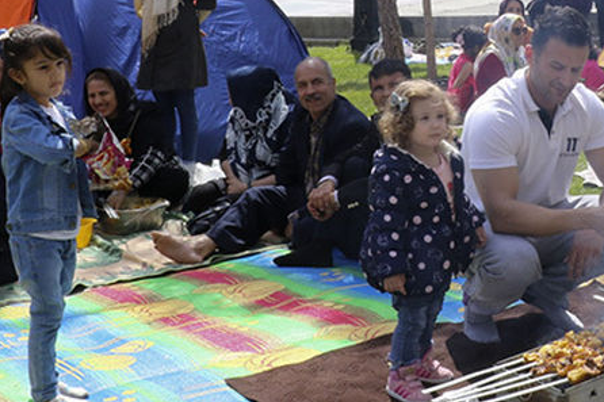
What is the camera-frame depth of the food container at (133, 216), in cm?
725.0
